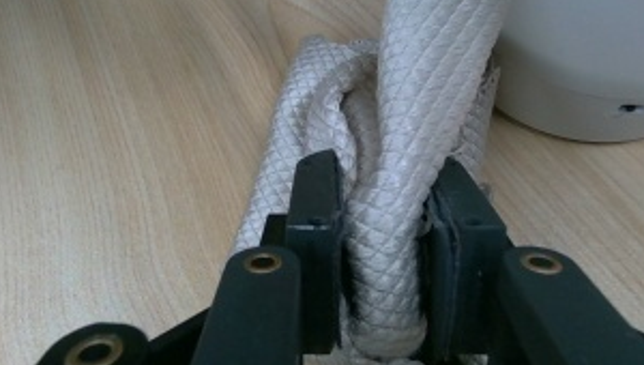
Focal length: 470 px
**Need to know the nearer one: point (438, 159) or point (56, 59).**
point (438, 159)

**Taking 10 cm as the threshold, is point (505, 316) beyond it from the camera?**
nope

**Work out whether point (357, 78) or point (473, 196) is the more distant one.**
point (357, 78)

